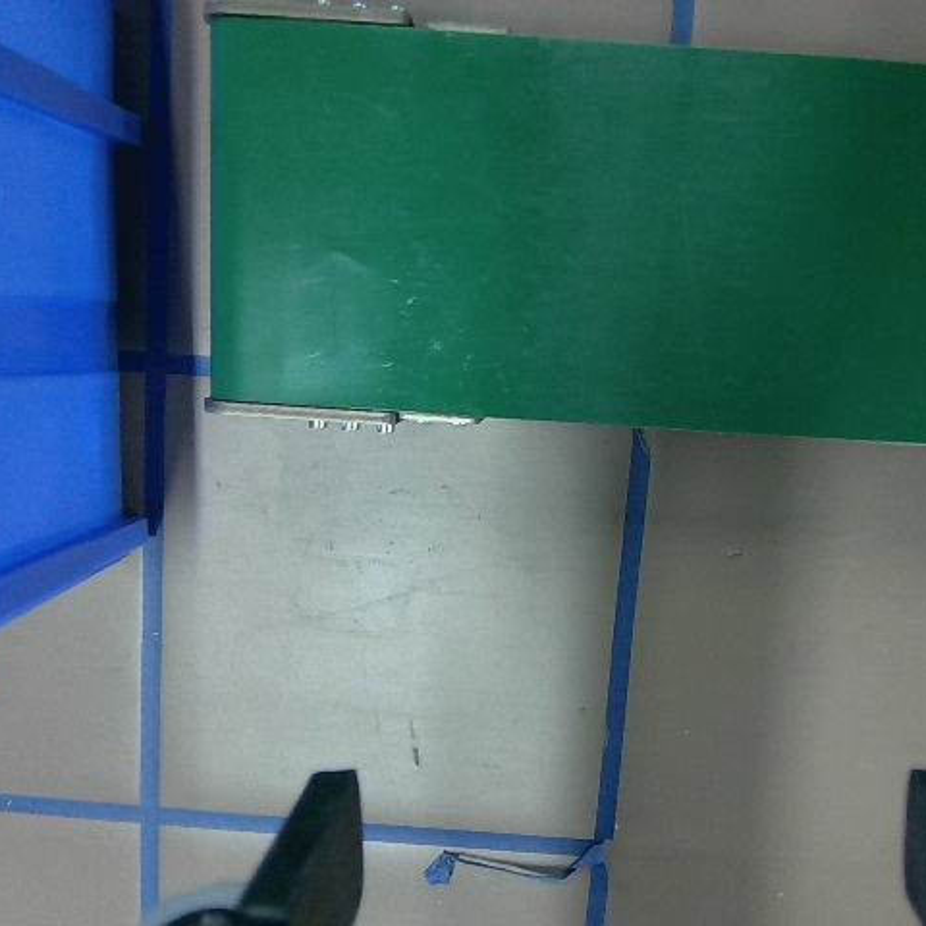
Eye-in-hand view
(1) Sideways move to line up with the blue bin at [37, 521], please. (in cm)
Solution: left 23.4
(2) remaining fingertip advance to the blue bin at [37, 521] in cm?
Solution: 20.7
